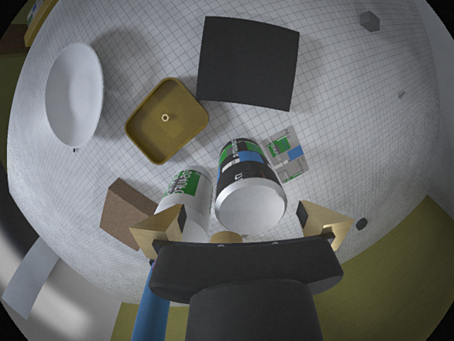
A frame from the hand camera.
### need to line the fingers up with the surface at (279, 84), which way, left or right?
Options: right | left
right

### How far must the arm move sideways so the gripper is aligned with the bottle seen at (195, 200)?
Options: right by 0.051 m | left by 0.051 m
left by 0.051 m

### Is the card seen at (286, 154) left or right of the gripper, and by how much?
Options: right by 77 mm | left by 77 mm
right by 77 mm

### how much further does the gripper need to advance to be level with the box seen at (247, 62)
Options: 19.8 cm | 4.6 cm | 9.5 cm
9.5 cm

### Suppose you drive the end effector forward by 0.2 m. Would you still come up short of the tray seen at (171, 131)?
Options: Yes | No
No

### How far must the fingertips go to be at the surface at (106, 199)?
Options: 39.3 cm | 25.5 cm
25.5 cm

